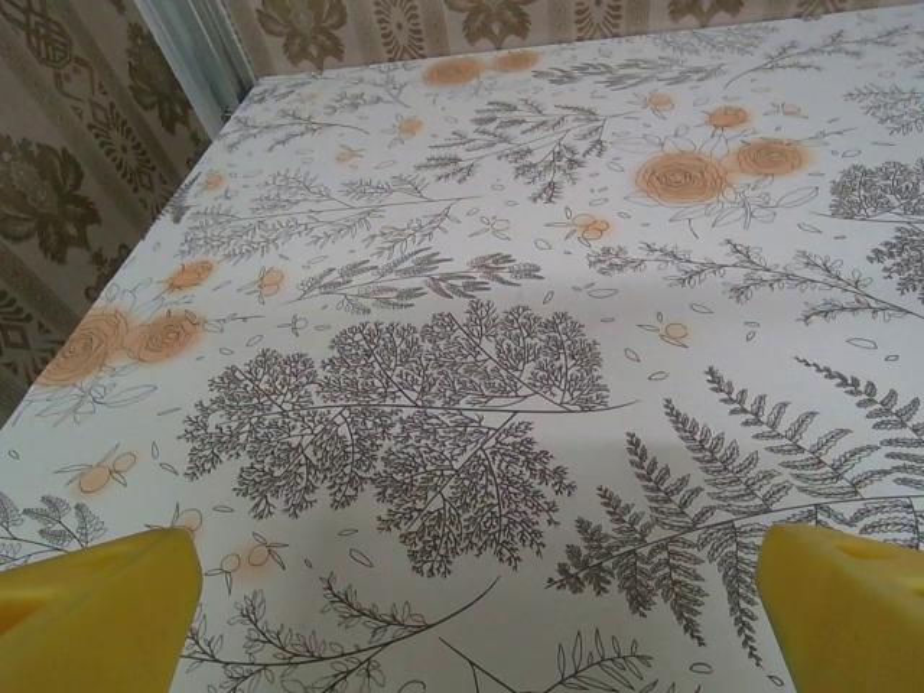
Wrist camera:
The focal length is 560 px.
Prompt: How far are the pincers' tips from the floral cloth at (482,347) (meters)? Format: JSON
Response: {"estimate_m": 0.124}

